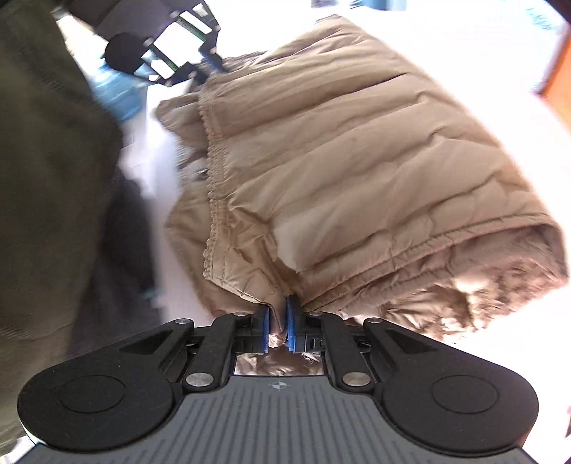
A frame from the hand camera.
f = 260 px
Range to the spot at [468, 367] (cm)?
5.2 centimetres
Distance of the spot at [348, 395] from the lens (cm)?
5.1 centimetres
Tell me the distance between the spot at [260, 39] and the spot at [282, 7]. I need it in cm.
15.8 centimetres
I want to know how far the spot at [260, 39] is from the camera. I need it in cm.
31.6 centimetres
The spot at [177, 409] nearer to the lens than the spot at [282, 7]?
yes
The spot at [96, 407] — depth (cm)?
4.0 centimetres
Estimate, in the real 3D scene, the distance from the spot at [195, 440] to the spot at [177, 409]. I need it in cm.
1.0 centimetres
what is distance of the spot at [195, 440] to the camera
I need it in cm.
3.8 centimetres
